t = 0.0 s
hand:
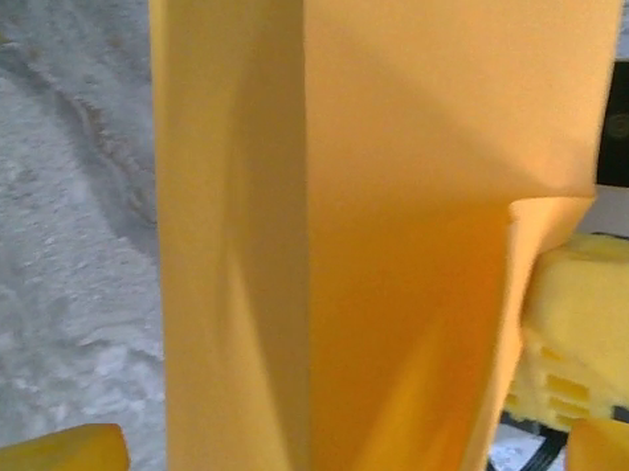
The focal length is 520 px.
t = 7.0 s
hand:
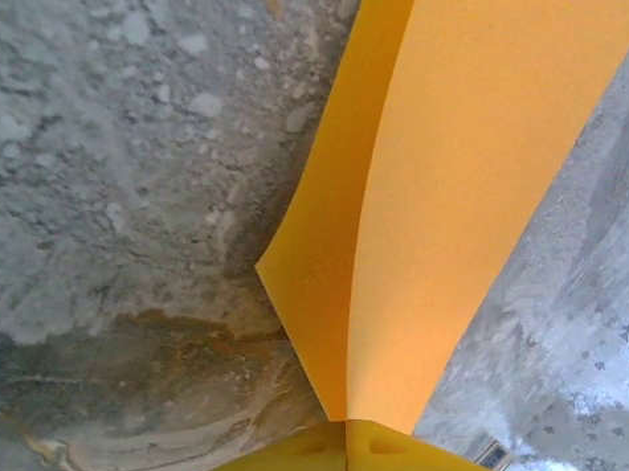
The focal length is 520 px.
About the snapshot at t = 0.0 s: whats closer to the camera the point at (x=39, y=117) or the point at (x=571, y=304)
The point at (x=571, y=304) is closest.
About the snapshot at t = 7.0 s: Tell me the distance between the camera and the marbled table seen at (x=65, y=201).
Somewhere near 5.9 cm.
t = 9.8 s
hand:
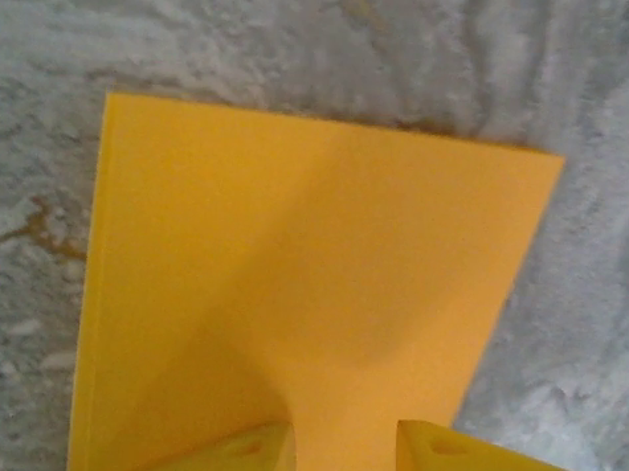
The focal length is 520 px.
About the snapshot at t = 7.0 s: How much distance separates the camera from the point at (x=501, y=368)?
It's roughly 28.0 cm from the lens.
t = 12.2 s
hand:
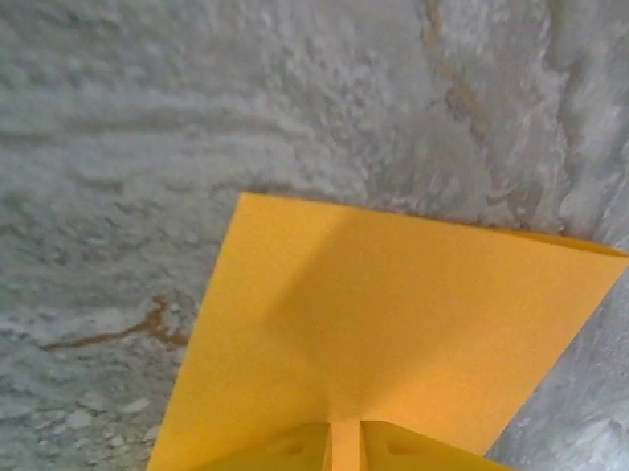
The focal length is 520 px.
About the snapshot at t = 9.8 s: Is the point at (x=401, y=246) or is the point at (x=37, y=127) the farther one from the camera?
That would be the point at (x=401, y=246).
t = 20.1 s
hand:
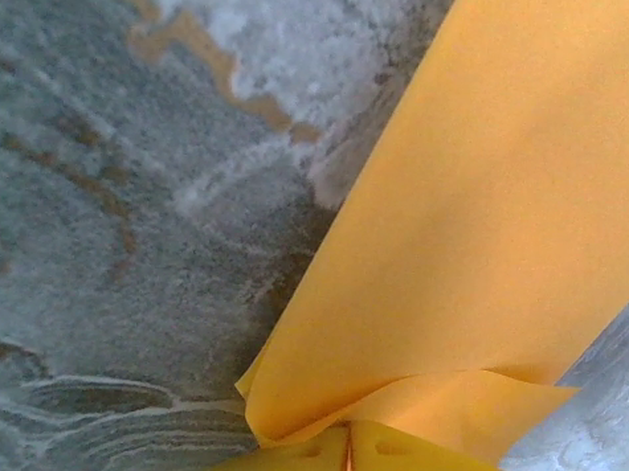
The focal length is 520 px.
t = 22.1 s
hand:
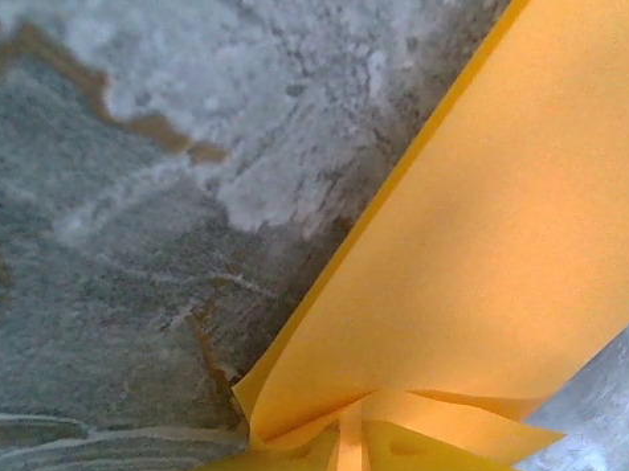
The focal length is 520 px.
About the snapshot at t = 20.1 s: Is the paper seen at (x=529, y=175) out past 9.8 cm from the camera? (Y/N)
N.
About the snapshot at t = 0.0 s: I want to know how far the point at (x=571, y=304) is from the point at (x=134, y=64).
Roughly 24.3 cm.
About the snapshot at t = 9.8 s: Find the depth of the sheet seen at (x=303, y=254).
Estimated at 8.2 cm.
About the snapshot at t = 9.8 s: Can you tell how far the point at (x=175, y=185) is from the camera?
Close to 6.5 cm.
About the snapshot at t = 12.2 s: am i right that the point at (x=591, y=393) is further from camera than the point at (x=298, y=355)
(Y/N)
Y.
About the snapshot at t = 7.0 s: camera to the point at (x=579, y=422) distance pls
Somewhere near 66.0 cm.
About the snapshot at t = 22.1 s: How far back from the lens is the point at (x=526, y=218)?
I'd say 8.1 cm.
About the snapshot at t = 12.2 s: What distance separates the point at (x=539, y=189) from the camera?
The camera is 8.9 cm from the point at (x=539, y=189).
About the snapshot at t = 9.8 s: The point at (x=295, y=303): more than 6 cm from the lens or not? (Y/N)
Y.
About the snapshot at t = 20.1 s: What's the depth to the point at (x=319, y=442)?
I'd estimate 7.8 cm.
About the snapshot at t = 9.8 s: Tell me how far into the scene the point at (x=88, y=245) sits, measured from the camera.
Somewhere near 6.3 cm.
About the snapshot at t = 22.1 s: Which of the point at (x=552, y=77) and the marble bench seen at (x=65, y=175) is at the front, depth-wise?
The marble bench seen at (x=65, y=175) is nearer.
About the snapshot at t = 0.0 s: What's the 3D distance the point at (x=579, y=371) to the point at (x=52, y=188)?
Just about 21.6 cm.
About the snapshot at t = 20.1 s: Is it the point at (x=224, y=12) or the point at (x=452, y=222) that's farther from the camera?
The point at (x=452, y=222) is farther.
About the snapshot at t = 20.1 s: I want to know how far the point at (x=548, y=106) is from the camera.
The camera is 6.4 cm from the point at (x=548, y=106).
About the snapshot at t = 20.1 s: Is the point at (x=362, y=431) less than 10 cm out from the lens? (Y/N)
Y.
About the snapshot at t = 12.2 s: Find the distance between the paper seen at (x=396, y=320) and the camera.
Maybe 8.4 cm.
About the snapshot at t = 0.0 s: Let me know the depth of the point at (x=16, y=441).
Maybe 22.6 cm.
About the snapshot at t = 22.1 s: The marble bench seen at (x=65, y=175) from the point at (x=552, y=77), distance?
5.6 cm or so.
